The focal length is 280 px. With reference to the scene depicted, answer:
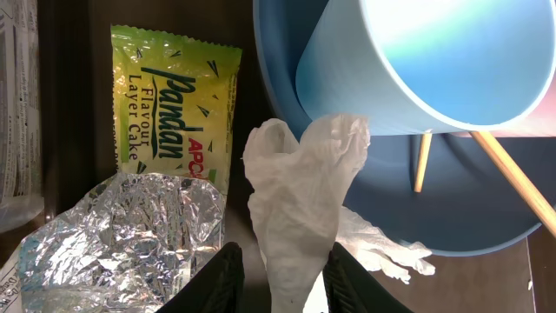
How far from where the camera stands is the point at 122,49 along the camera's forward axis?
0.12m

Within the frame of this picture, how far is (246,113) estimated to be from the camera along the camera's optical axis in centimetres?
15.2

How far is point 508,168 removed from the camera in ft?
0.43

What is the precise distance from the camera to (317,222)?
92 mm

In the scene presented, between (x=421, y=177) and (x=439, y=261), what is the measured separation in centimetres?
5.9

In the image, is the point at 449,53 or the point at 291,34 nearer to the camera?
the point at 449,53

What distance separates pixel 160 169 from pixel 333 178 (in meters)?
0.08

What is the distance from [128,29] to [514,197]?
0.21 m

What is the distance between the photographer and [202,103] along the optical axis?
0.14 m

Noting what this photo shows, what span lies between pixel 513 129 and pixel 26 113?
0.697 feet

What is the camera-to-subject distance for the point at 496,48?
0.11 m

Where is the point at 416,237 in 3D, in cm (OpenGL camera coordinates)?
(6.3, -3.7, -12.9)

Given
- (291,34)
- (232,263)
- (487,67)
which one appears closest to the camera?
(232,263)

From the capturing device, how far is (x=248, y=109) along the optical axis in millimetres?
153

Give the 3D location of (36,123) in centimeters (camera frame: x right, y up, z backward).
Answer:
(-9.8, 1.3, -11.1)

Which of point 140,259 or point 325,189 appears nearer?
point 325,189

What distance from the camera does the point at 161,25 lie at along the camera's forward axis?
144 millimetres

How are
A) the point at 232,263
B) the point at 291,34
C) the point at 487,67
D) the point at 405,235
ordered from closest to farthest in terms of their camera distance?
the point at 232,263, the point at 487,67, the point at 405,235, the point at 291,34

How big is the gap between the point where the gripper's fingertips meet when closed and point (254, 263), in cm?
5.9

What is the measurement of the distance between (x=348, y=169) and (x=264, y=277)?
0.09 m

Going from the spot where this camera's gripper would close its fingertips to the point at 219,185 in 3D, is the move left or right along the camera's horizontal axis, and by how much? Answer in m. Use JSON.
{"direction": "left", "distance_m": 0.028}

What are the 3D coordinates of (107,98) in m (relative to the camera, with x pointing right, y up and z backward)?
(-0.083, 0.028, -0.134)

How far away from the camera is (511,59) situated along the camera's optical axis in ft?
0.33

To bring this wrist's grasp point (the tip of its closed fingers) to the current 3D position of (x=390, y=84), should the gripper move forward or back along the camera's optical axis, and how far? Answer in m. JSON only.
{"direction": "back", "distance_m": 0.018}

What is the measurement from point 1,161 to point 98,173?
0.125 ft

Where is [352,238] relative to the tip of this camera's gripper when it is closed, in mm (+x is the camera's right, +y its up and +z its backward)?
(29, 2, -15)
